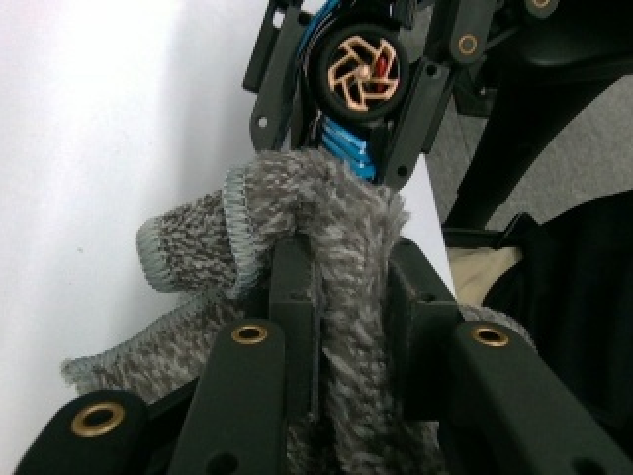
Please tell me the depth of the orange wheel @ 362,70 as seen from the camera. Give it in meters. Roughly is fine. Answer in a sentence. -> The distance between the lens and the orange wheel @ 362,70 is 0.12 meters.
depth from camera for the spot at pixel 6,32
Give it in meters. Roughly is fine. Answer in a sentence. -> Looking through the camera, the spot at pixel 6,32 is about 0.23 meters away.
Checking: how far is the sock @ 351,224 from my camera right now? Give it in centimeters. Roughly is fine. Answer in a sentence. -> The distance between the lens and the sock @ 351,224 is 9 centimeters.
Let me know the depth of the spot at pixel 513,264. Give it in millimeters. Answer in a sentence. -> The spot at pixel 513,264 lies at roughly 368 millimeters from the camera.
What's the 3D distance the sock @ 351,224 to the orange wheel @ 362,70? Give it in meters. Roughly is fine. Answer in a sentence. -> The vector from the sock @ 351,224 to the orange wheel @ 362,70 has a length of 0.06 meters.
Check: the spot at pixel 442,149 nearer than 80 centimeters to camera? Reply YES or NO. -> NO
